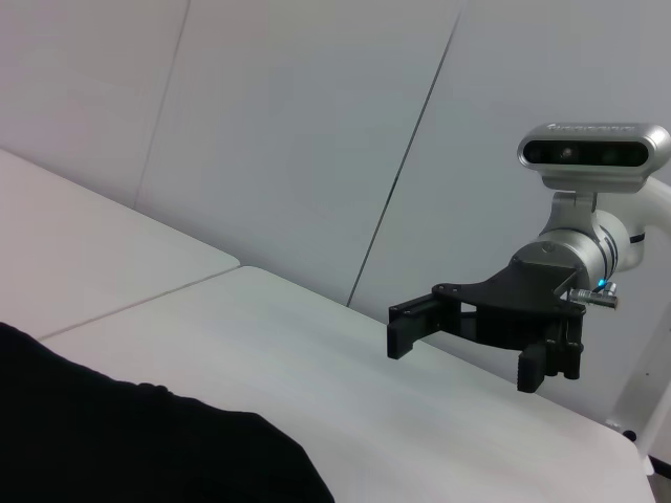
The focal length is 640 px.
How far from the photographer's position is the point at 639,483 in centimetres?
72.2

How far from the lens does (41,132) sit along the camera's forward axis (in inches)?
41.50

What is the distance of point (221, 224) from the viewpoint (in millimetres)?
1002

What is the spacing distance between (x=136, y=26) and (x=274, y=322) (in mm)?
518

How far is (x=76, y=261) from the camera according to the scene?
755mm

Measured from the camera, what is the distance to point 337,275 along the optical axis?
963 mm

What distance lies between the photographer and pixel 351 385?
703 mm

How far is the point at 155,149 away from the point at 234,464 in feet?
2.126

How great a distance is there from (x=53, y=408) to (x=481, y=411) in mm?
484

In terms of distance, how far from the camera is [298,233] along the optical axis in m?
0.969

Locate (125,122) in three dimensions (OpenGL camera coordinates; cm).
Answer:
(-32.0, 21.0, -101.3)

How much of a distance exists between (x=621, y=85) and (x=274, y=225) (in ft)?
1.673

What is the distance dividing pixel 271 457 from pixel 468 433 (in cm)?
27.2

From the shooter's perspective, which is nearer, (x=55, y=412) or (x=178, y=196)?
(x=55, y=412)

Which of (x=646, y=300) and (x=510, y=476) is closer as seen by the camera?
(x=510, y=476)

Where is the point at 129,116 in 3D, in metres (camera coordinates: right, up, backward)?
(-0.312, 0.218, -1.009)

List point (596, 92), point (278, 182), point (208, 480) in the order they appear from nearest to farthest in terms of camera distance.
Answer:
point (208, 480)
point (596, 92)
point (278, 182)

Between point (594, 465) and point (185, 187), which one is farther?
point (185, 187)

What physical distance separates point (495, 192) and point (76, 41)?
682mm

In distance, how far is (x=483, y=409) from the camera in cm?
77.0

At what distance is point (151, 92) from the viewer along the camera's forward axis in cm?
99.2

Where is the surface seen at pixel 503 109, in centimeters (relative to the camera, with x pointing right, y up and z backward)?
(23.4, 19.5, -85.7)

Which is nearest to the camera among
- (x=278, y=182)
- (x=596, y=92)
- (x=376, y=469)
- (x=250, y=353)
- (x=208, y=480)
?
(x=208, y=480)
